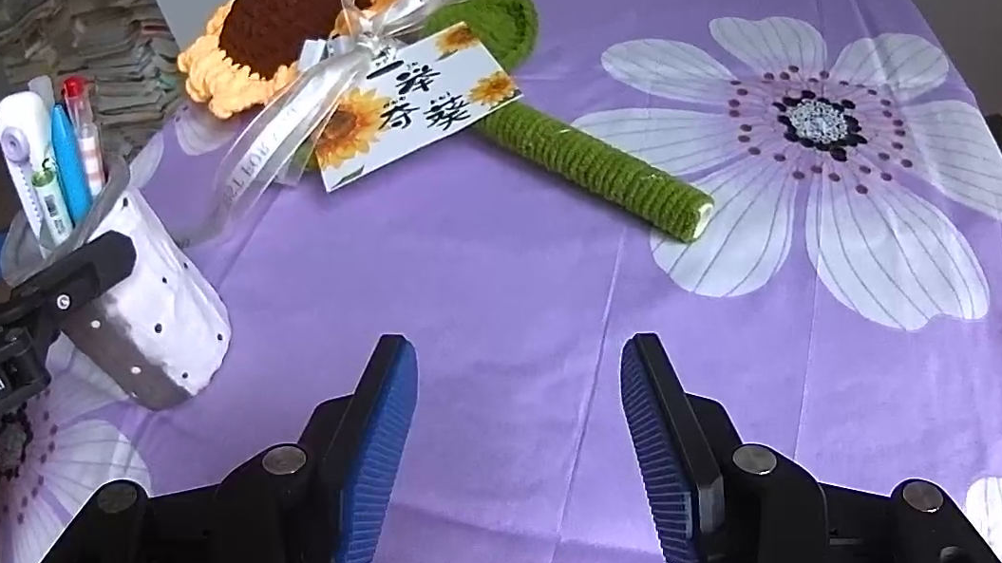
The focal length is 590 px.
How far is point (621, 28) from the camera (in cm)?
38.4
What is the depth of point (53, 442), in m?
0.21
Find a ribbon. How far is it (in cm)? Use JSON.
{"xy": [265, 154], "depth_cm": 28.2}
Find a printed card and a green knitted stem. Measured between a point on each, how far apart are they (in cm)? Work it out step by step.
Printed card: at (444, 81), depth ≈ 31.4 cm
Green knitted stem: at (671, 205), depth ≈ 23.7 cm
Gap across the image ≈ 12.4 cm
Depth gap = 31.4 - 23.7 = 7.7 cm
Total distance = √(gap across the image² + depth gap²) = √(12.4² + 7.7²) = 14.6 cm
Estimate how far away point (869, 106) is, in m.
0.28
